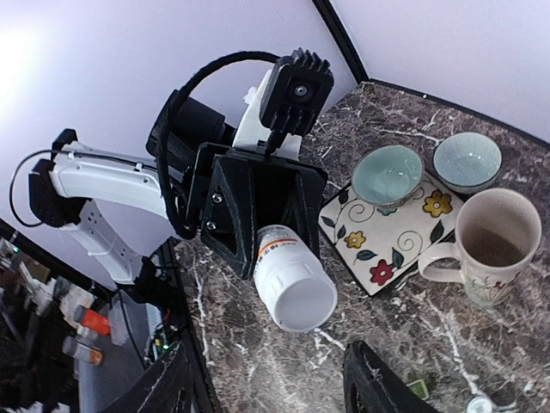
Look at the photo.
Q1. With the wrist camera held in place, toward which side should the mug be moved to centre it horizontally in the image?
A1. left

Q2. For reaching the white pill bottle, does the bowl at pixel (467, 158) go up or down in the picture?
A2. down

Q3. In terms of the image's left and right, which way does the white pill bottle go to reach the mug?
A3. right

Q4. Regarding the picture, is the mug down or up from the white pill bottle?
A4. up

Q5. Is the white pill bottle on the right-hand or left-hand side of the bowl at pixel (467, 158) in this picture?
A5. left

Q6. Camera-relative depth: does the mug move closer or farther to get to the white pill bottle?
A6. closer

